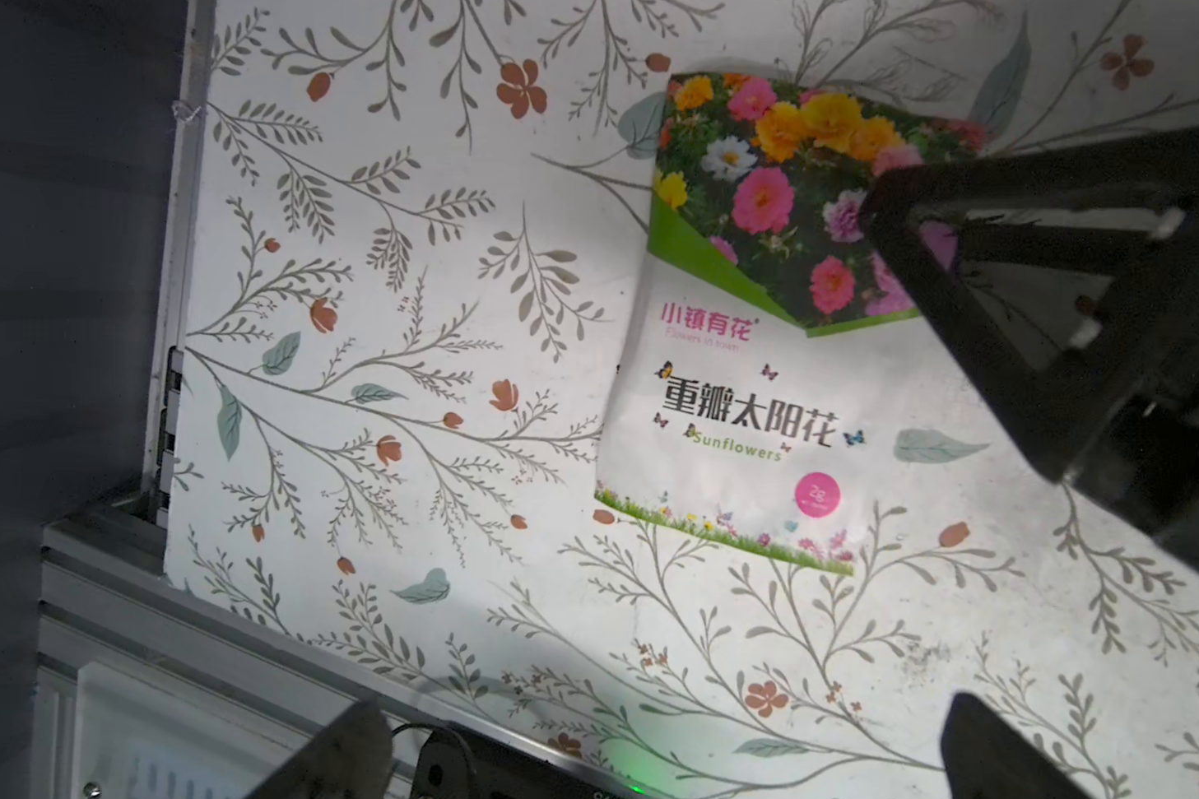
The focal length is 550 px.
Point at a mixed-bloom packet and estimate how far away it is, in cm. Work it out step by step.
Location: (756, 436)
Endpoints: (635, 299), (919, 343)
Size in the image = √((919 − 635)² + (343 − 299)²) = 287 px
Real size ≈ 10.1 cm
Depth = focal length × real size / size in the image = 550 × 10.1 / 287 = 19.4 cm
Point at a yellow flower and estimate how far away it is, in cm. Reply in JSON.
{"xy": [833, 113], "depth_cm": 17.9}
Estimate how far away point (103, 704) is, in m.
0.28
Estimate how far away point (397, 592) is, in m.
0.24
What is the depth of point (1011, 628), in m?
0.21
